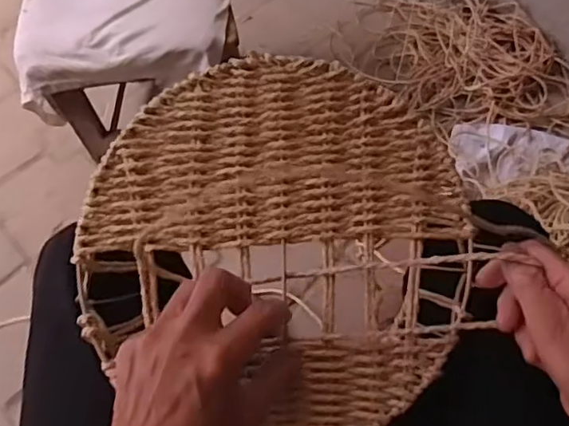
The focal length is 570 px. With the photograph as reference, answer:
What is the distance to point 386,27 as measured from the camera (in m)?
1.33

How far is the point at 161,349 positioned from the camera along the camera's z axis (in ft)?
1.13

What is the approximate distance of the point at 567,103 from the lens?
1.17m

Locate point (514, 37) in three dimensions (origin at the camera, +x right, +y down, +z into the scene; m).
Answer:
(0.515, -0.394, 1.209)

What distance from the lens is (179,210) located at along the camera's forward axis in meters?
0.42

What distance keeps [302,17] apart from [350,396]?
3.917 feet

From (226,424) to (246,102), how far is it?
0.22 metres

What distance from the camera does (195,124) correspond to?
0.43m

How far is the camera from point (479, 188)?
3.428 ft

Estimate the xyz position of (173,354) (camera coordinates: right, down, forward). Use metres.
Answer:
(-0.061, 0.079, 0.336)

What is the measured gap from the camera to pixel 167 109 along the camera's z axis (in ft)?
1.42

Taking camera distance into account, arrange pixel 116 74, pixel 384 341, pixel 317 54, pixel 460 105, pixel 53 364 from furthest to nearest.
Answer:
pixel 317 54 > pixel 460 105 > pixel 116 74 > pixel 53 364 > pixel 384 341

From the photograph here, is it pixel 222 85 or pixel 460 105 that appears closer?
pixel 222 85

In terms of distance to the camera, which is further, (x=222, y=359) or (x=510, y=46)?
(x=510, y=46)

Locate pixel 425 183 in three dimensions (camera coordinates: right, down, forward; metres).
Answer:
(0.108, -0.023, 0.425)

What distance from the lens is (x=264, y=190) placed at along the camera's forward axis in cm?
42.5

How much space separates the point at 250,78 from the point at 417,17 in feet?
3.41

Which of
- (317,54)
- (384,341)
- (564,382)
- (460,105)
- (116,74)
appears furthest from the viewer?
(317,54)

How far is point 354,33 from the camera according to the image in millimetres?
1314

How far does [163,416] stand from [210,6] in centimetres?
71.9

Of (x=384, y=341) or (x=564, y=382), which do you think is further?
(x=384, y=341)

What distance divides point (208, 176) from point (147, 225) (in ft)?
0.18

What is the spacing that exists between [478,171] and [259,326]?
2.722 ft
